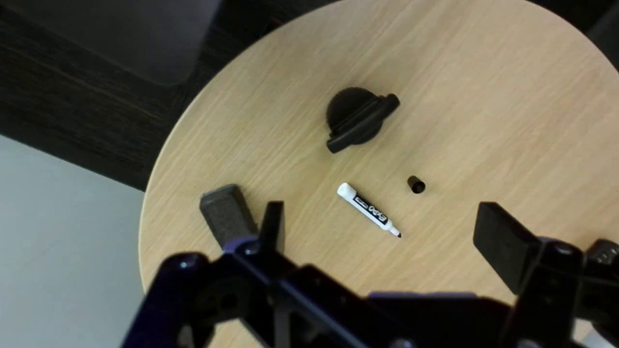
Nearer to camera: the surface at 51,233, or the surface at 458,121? That would be the surface at 458,121.
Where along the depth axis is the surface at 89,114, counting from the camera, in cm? The depth is 109.6 cm.
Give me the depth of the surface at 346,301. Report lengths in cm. That's 8.5 cm.
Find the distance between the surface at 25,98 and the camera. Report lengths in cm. 106.8 cm.
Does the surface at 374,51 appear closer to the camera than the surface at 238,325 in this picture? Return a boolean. true
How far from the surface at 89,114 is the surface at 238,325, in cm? Around 90.6 cm, point to point.
